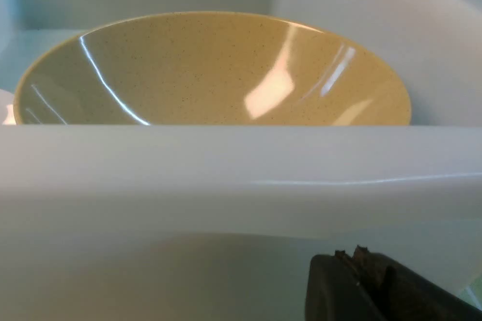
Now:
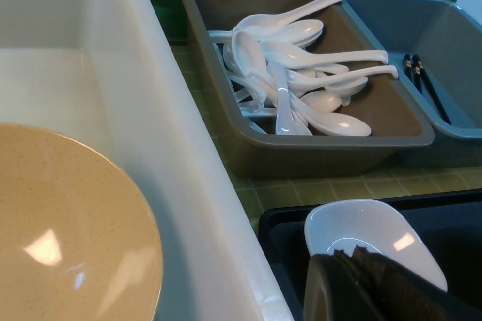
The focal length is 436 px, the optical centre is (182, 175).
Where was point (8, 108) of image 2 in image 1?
hidden
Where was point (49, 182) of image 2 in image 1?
[260, 65]
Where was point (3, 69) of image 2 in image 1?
hidden
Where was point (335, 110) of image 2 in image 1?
out of view
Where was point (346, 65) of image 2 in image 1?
out of view
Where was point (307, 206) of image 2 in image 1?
out of view
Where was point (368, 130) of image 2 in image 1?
out of view
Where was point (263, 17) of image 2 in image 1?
out of view
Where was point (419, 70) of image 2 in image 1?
out of view
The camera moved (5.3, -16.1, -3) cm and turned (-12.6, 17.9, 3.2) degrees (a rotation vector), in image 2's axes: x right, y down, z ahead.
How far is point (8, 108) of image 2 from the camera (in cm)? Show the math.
Same point in image 1: hidden, so can't triangulate
Depth ≈ 48.3 cm
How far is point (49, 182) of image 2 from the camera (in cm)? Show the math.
Same point in image 1: (260, 65)
Lens distortion: small
Corrected for the turn = (260, 65) rotated by (12.6, -17.9, -3.2) degrees = (113, -45)
Disparity in y = -45 − 182 = -227 px
Pixels from centre = -45 − 175 = -220 px
Depth = (focal length × move down − pixels from centre × move ahead) / disparity = (436 × (-16.1) − (-220) × (-3)) / (-227) = (-7019.6 − 660) / (-227) = -7679.6 / (-227) = 33.8 cm
